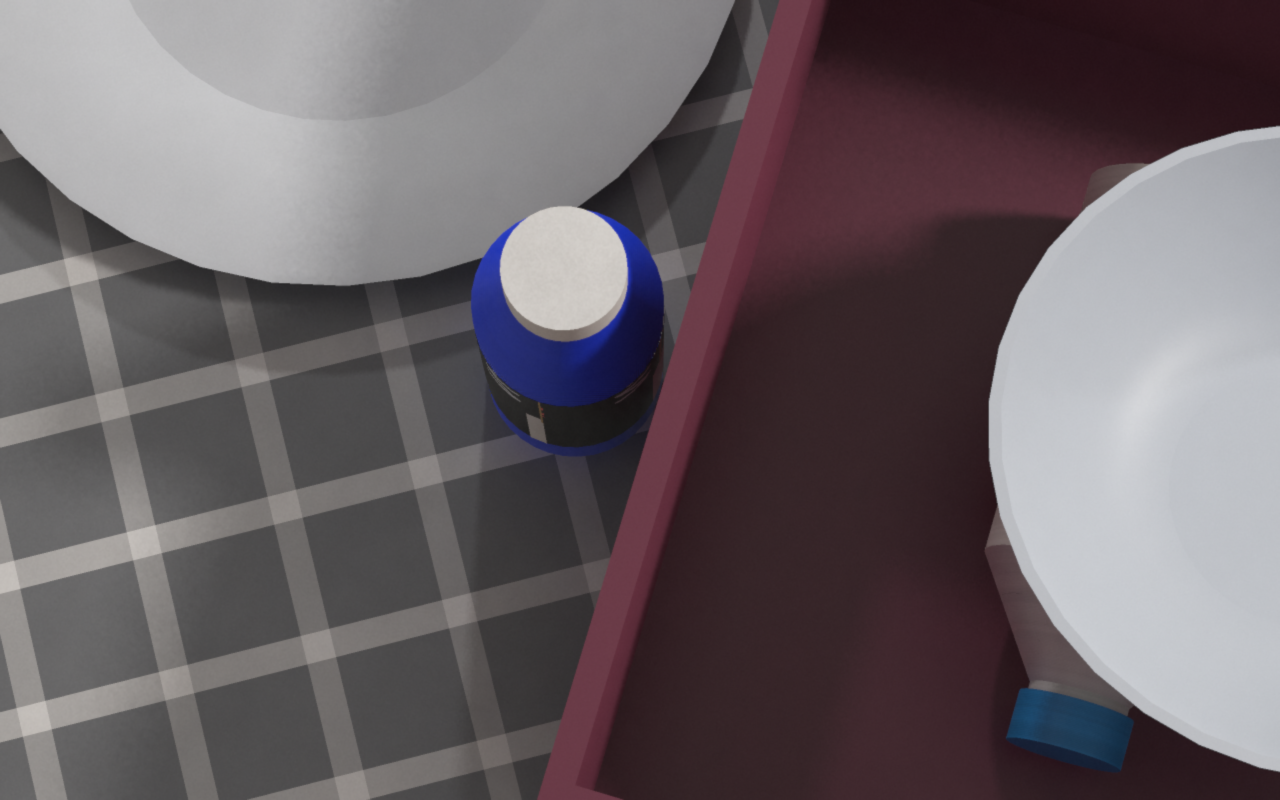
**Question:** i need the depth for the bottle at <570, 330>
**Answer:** 80.9 cm

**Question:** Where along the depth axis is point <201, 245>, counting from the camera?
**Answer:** 92.3 cm

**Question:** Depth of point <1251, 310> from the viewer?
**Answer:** 86.0 cm

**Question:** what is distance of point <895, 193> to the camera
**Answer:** 93.7 cm

